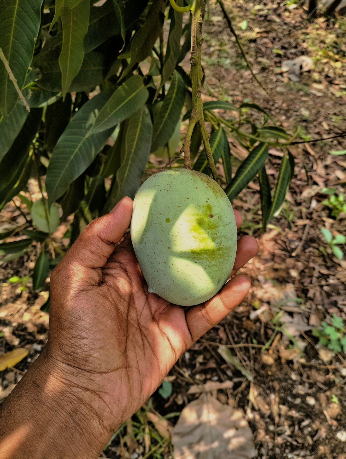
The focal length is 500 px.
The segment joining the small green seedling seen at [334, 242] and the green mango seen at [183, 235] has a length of 44 centimeters.
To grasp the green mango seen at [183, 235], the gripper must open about 8 centimeters.
